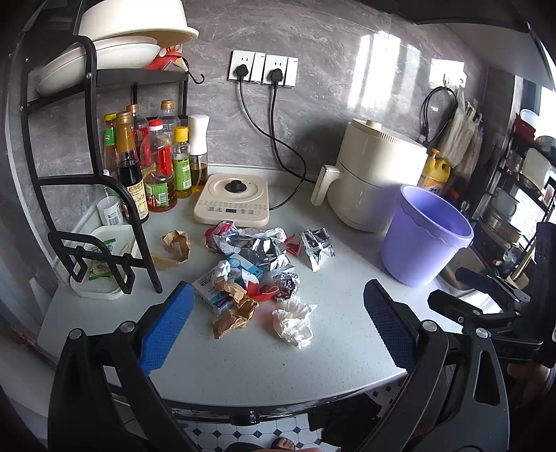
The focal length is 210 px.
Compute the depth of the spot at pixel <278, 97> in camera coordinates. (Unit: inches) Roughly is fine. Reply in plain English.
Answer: Its depth is about 20 inches.
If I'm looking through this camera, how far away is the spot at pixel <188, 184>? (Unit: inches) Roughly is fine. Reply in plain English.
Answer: 21 inches from the camera.
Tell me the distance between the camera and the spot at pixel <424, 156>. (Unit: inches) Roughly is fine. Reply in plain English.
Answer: 16 inches from the camera.
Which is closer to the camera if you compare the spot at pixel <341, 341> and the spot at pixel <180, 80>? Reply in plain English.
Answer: The spot at pixel <341, 341>, it seems.
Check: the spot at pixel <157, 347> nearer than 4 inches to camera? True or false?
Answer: true
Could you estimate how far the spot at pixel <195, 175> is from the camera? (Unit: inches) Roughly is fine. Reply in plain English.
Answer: I'd say 21 inches.
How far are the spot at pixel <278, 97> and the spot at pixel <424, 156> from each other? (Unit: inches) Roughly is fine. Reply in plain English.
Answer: 16 inches or so.
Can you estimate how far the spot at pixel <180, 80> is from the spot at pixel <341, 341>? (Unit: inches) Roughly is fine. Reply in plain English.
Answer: Best guess: 27 inches.
